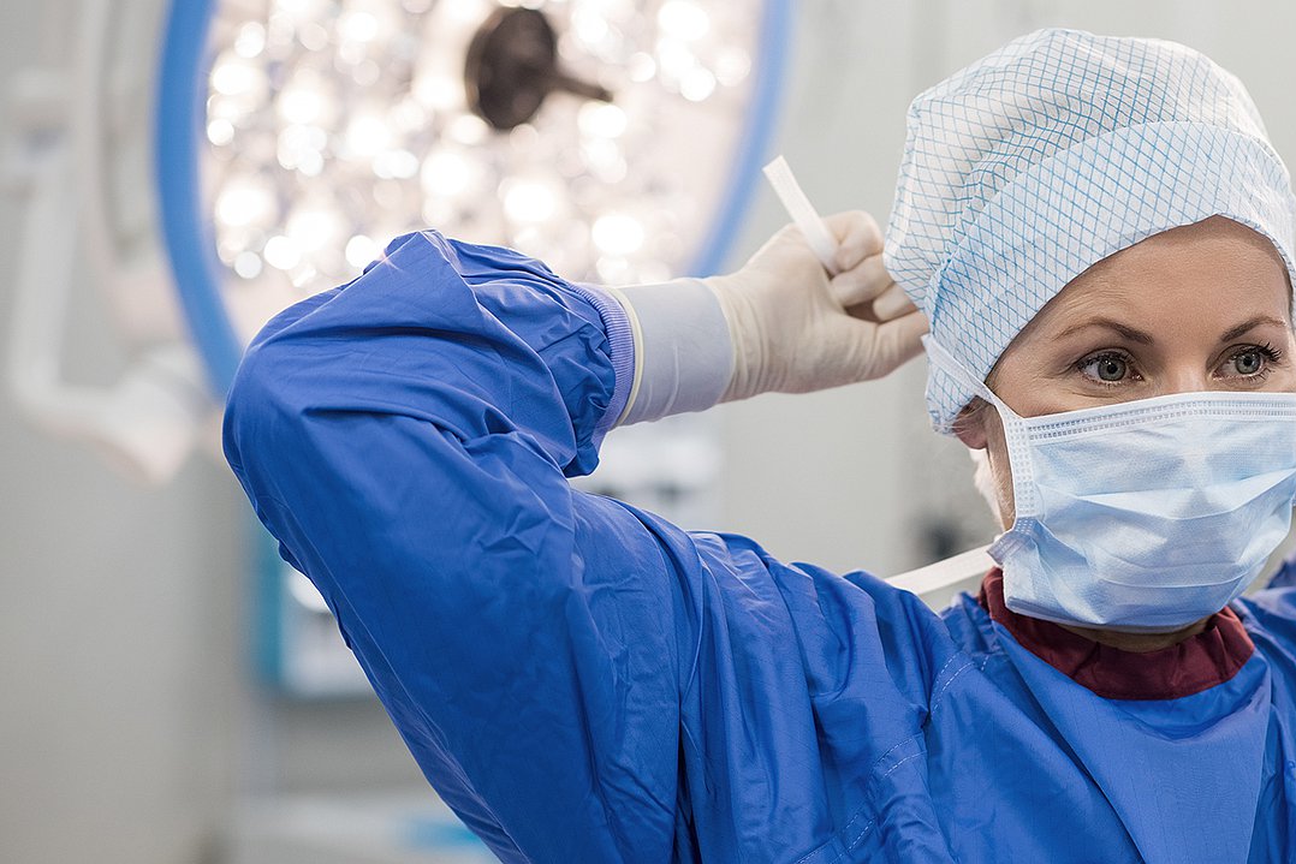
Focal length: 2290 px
Query: The maroon collar at column 1129, row 666 closer than 900 mm to the lens?
Result: No.
Query: The white latex glove at column 815, row 314 — depth? Report lengths in millimetres. A rough figure will do. Just the number.
Result: 1298
Query: What's the distance to the gown cuff at column 614, row 356 from the camera position? Report lengths in millimetres. A rough figure will do. Just the number.
Result: 1183
